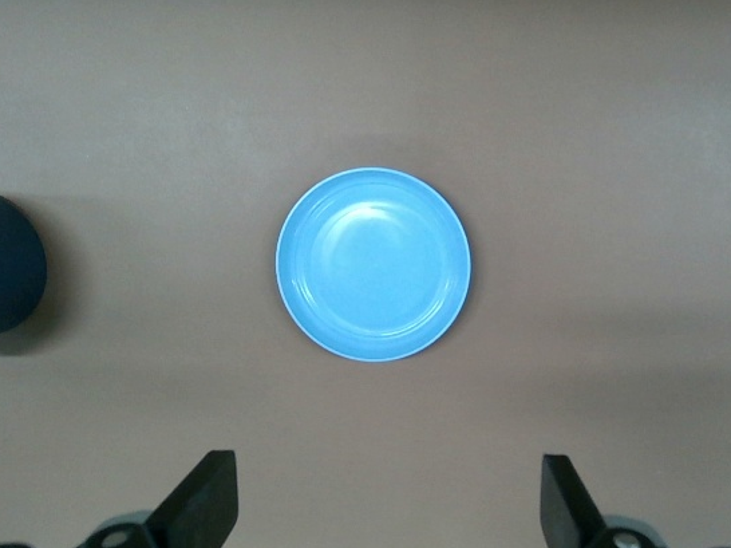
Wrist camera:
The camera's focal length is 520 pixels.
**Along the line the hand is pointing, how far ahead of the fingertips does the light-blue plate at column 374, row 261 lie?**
387 millimeters

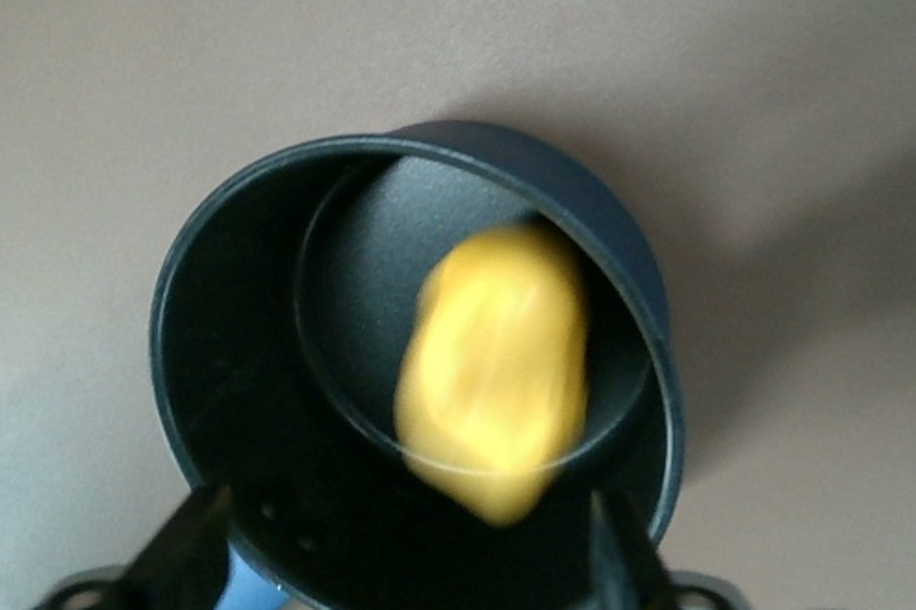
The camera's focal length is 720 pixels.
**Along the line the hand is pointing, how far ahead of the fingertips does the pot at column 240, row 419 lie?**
99 millimeters

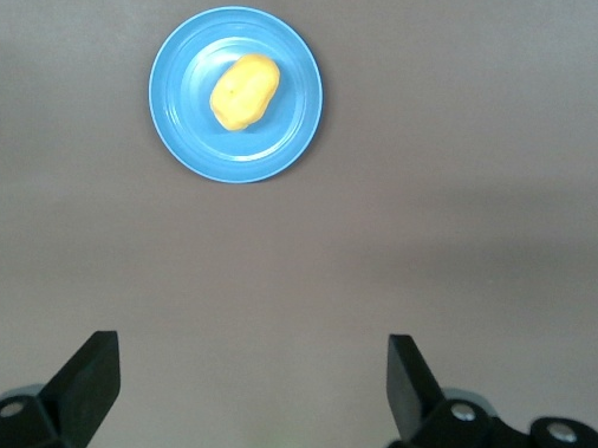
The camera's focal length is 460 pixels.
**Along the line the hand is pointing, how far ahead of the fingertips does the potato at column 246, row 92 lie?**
342 millimeters

